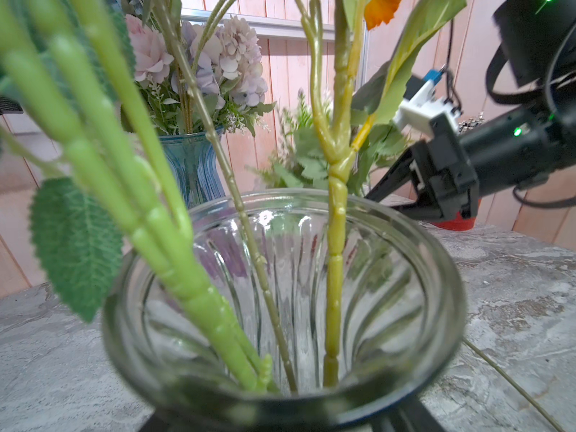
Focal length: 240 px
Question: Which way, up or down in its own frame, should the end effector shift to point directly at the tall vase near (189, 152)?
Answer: up

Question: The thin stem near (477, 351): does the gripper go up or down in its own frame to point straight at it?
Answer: down

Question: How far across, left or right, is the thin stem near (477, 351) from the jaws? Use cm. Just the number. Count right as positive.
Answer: +20.5

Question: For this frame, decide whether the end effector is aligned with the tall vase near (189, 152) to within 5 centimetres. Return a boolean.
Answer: False

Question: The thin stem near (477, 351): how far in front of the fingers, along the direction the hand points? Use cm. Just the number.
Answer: 11.1

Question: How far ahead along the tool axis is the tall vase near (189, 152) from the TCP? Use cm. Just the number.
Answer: 23.0

